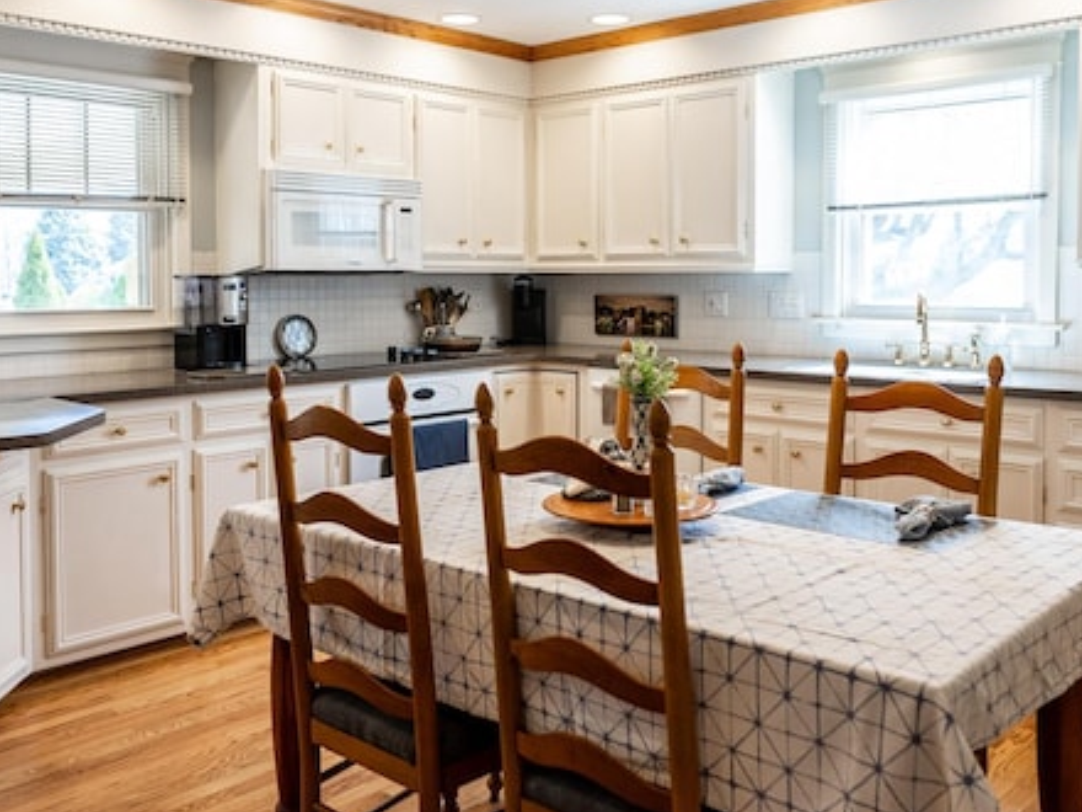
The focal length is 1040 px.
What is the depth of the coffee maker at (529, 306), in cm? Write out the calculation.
Endpoints: (528, 275), (528, 346)
Physical size ≈ 38.3 cm
Size in the image = 346 - 275 = 71 px
Distance = focal length × physical size / size in the image = 1040 × 38.3 / 71 = 561.0 cm
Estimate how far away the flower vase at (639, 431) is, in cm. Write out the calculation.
Endpoints: (641, 401), (639, 471)
Physical size ≈ 15.0 cm
Size in the image = √((641 - 639)² + (471 - 401)²) = 70 px
Distance = focal length × physical size / size in the image = 1040 × 15.0 / 70 = 222.9 cm
